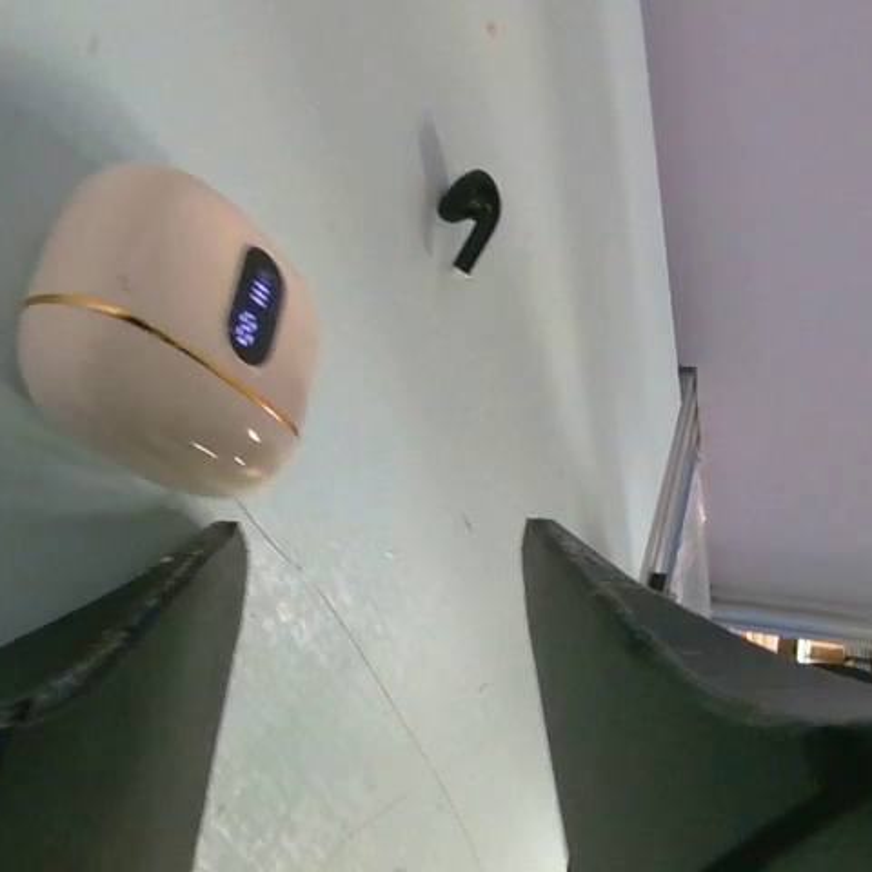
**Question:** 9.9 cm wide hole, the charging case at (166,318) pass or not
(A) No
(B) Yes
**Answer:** (B)

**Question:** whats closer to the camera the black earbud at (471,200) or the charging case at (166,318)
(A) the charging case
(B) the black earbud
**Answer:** (A)

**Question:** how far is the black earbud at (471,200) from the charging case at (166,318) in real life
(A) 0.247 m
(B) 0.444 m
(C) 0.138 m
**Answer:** (C)

